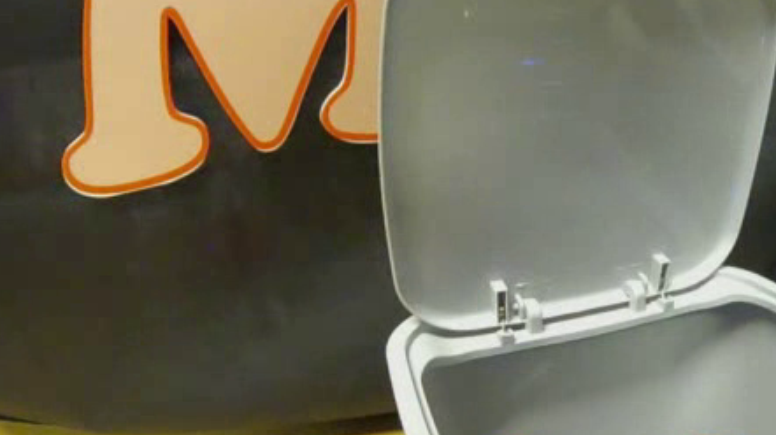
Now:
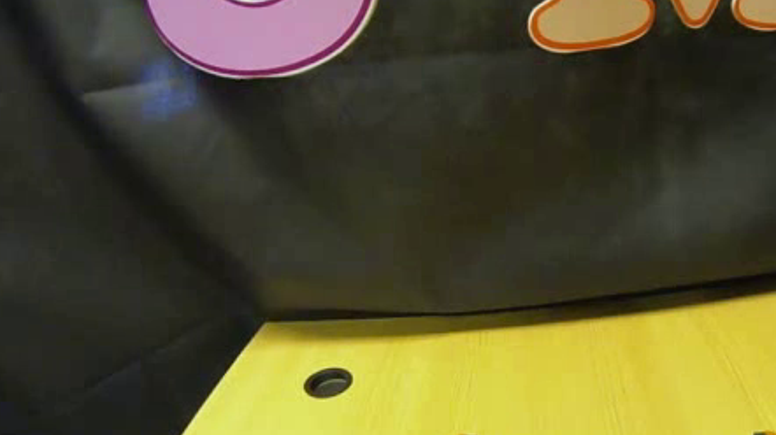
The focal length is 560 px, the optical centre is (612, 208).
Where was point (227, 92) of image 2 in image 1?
out of view
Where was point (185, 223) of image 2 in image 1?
out of view
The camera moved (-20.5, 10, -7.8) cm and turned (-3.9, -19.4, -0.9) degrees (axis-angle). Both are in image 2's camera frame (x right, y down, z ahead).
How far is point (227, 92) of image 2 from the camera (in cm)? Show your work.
In image 1: out of view, so can't triangulate
Depth by eye ≈ 39.7 cm
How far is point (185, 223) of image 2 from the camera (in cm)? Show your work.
In image 1: out of view, so can't triangulate
Depth by eye ≈ 44.8 cm
